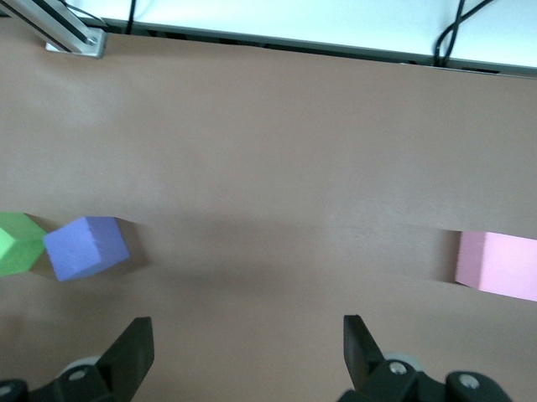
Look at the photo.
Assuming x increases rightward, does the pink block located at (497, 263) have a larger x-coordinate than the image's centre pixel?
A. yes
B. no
A
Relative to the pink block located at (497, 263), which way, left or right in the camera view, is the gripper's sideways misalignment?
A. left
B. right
A
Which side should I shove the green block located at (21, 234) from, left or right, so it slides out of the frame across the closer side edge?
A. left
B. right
B
